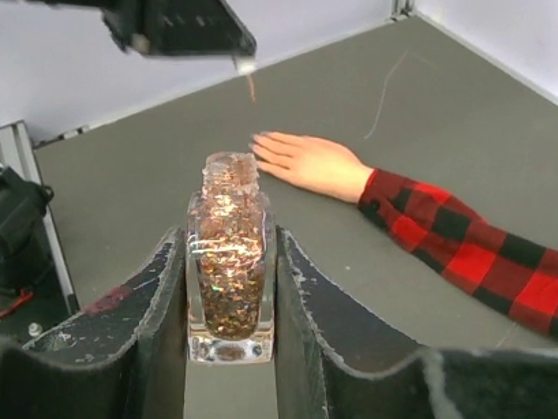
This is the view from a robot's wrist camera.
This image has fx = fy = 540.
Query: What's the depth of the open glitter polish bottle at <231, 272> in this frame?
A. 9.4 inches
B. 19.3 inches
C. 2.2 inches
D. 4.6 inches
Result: D
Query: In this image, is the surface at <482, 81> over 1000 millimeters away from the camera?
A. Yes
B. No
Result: B
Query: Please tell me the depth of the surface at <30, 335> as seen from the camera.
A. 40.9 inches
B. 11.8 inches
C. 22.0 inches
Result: C
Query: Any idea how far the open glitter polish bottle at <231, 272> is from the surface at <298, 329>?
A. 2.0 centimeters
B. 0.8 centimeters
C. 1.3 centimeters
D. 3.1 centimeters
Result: D
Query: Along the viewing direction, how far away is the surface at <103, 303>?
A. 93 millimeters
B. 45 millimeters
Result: A
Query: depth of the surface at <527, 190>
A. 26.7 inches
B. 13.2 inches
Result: A
